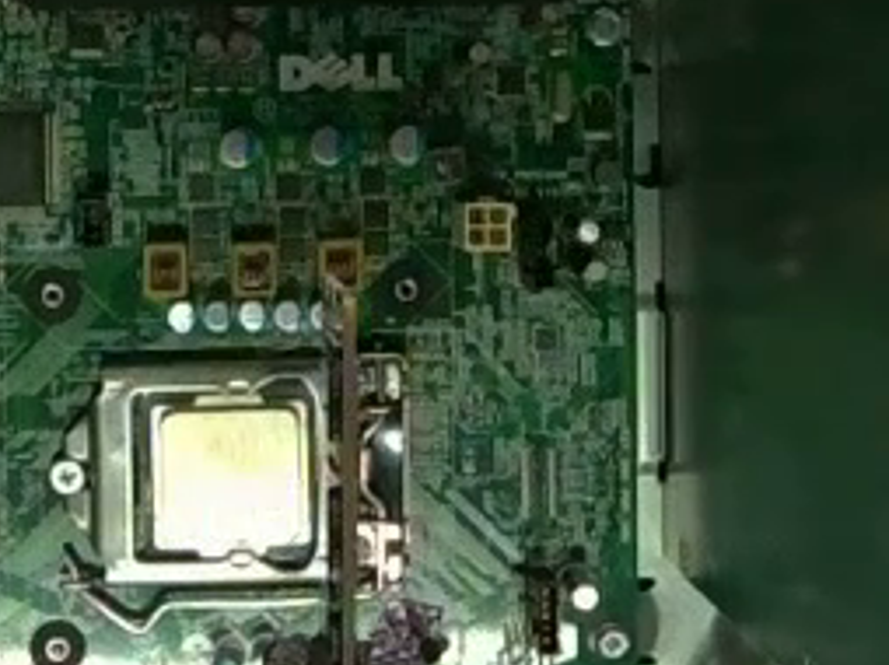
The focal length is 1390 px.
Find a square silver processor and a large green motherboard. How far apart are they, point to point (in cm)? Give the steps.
Square silver processor: at (208, 456), depth ≈ 28.9 cm
Large green motherboard: at (54, 253), depth ≈ 29.4 cm
Offset in the image plane ≈ 5.3 cm
Depth offset = 29.4 - 28.9 = 0.5 cm
Distance = sqrt(offset in the image plane^2 + depth offset^2) = sqrt(5.3^2 + 0.5^2) = 5.3 cm
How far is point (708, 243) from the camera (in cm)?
27.9
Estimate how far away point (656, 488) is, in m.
0.308
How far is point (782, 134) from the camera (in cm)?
24.1
